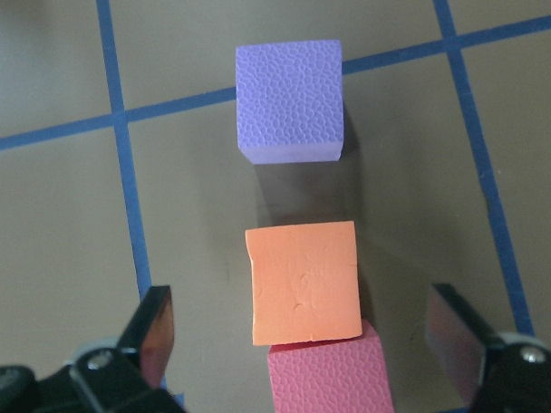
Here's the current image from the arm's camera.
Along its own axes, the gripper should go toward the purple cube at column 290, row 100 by 0 cm left and 7 cm up.
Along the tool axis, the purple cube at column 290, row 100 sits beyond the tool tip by 9 cm.
